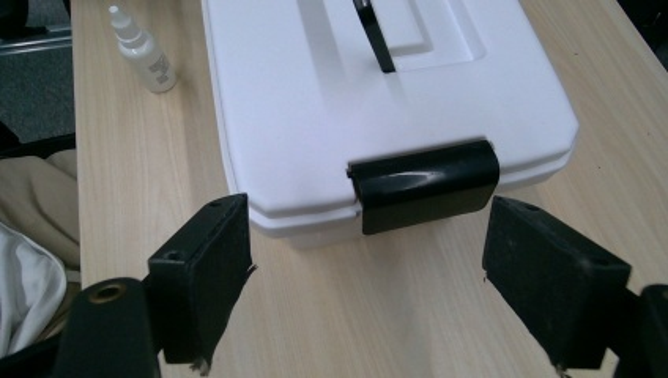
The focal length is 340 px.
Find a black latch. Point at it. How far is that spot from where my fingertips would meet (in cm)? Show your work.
Where the fingertips would meet: pixel (360, 209), depth ≈ 11.2 cm
Black latch: pixel (423, 186), depth ≈ 15.4 cm
Forward = object depth − fingertip depth = 15.4 − 11.2 = 4.2 cm
Right of the fingertips ≈ 3.1 cm
Down from the fingertips ≈ -0.8 cm
Straight-line distance = √(forward² + right² + down²) = √(4.2² + 3.1² + (-0.8)²) = 5.3 cm
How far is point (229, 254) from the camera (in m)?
0.082
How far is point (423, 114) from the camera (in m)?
0.166
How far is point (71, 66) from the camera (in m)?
1.073
